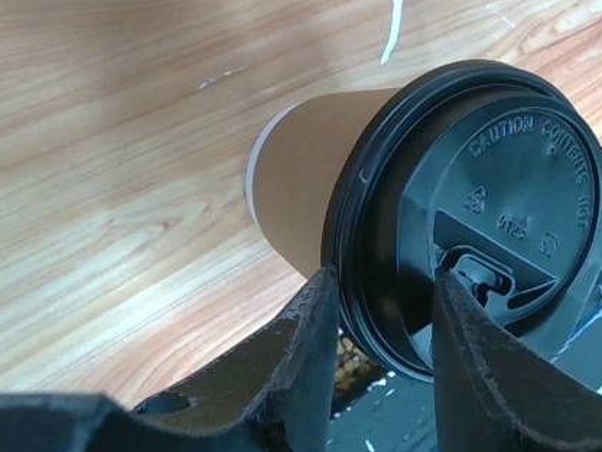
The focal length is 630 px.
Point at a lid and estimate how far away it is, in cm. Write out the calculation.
Location: (474, 195)
Opposite edges: (409, 375), (529, 74)
Span in pixels = √((529 − 409)² + (375 − 74)²) = 324 px
True span ≈ 8.5 cm
Distance from the camera = focal length × true span ÷ span in pixels = 630 × 8.5 ÷ 324 = 16.5 cm
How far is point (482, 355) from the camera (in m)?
0.093
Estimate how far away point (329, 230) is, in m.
0.149
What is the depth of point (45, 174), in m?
0.187
